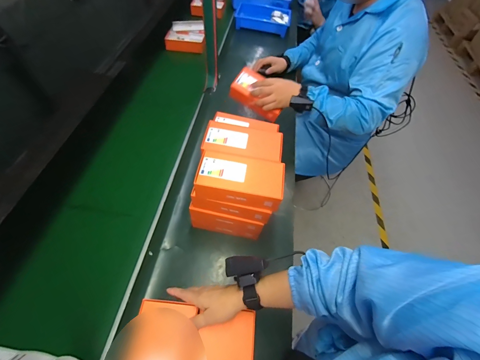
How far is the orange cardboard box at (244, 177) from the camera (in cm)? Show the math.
Endpoints: (195, 174), (283, 189)
Real size: about 20.3 cm
Size in the image = sqrt((283 - 195)^2 + (189 - 174)^2) = 89 px
Focal length: about 240 px
Depth = focal length * real size / size in the image = 240 * 20.3 / 89 = 54.7 cm
